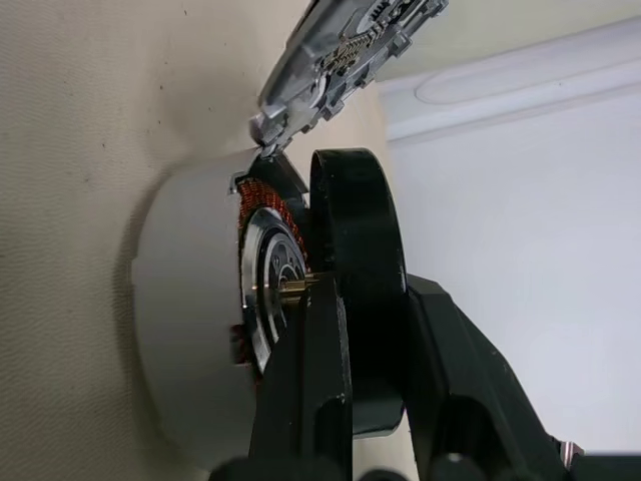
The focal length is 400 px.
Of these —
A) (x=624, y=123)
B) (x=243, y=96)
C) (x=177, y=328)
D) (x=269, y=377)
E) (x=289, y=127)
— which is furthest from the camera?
(x=624, y=123)

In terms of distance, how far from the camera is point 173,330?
0.090 metres

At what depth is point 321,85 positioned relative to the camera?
107mm

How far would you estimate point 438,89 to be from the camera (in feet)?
3.209

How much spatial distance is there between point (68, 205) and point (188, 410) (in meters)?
0.053

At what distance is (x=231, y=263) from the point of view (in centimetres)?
9.1

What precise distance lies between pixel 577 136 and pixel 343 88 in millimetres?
921

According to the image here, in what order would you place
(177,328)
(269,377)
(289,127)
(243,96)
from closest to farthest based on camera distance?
(269,377), (177,328), (289,127), (243,96)

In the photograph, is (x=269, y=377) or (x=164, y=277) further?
(x=164, y=277)

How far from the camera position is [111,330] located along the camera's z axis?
0.086 meters

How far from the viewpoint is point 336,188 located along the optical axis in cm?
10.2

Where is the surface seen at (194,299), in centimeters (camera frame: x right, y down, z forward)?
(-2.9, 1.3, 9.0)

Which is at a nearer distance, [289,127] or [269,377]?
[269,377]

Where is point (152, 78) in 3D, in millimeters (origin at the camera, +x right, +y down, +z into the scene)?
(-48, -47, 111)

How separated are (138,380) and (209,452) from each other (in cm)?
2.6

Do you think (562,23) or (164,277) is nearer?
(164,277)

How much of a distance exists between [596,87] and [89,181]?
3.477 ft

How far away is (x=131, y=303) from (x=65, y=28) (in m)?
0.062

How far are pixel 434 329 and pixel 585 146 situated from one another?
3.182 feet

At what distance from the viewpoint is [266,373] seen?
2.71 inches

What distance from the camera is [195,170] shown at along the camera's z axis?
4.41 inches

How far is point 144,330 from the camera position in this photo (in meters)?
0.092

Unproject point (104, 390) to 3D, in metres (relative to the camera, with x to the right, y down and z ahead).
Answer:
(-0.046, 0.031, 0.083)
